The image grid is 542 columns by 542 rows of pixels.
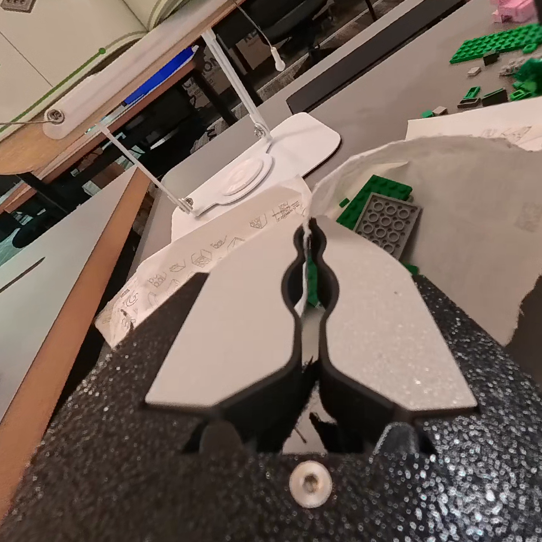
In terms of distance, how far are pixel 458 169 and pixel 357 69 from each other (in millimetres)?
418

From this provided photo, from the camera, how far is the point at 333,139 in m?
0.347

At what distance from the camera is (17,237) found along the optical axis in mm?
2664

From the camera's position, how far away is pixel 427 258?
126 mm

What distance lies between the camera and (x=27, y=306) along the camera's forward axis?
0.442 metres

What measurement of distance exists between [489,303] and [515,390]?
6.8cm

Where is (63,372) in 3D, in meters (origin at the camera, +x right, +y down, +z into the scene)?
(-0.175, 0.085, 0.331)

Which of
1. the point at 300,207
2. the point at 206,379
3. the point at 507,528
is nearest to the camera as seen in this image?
the point at 507,528

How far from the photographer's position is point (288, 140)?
41.5cm

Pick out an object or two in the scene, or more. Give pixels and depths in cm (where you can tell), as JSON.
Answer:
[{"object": "white paper bag", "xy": [475, 215], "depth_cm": 11.1}, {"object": "white wire stand", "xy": [251, 174]}, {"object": "grey plate", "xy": [388, 223], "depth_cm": 12.4}]

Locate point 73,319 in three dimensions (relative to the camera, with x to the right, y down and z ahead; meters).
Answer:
(-0.187, 0.044, 0.366)

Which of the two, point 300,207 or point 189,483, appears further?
point 300,207

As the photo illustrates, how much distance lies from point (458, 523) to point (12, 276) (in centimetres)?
71.9

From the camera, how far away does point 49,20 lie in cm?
27.8

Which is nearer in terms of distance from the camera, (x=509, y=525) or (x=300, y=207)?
(x=509, y=525)

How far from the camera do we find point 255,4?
5.057 ft

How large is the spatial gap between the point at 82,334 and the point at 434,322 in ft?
1.186

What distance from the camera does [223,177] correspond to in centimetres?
46.5
